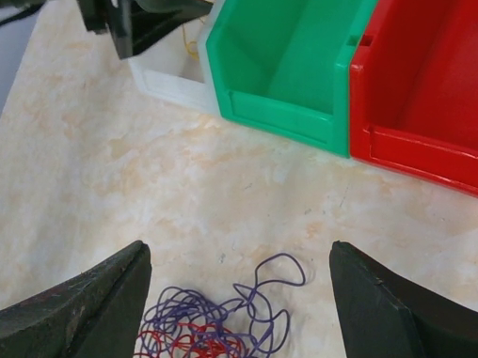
> For avoiding the green bin at (297,9), which lateral direction is correct for the gripper?
left
> With a forward move of 10 centimetres, do the fingertips end up beyond where they'd be level with the green bin at (297,9)? Write 1 for yes and 0 for no.
0
